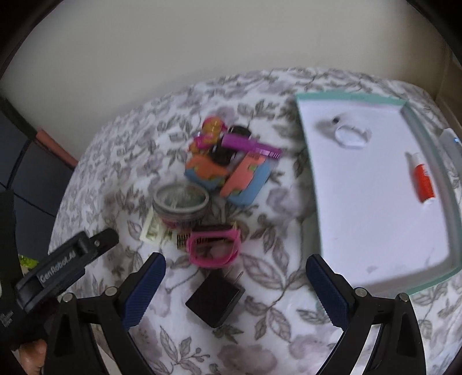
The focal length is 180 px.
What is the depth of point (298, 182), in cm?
21.0
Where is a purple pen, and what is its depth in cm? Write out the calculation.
Location: (231, 141)
Opposite edges: (222, 138), (281, 153)
Size in pixels = √((281 - 222)² + (153 - 138)²) = 61 px
Real size ≈ 8.2 cm
Depth = focal length × real size / size in pixels = 180 × 8.2 / 61 = 24.2 cm
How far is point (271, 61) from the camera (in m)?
0.328
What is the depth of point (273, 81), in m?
0.312
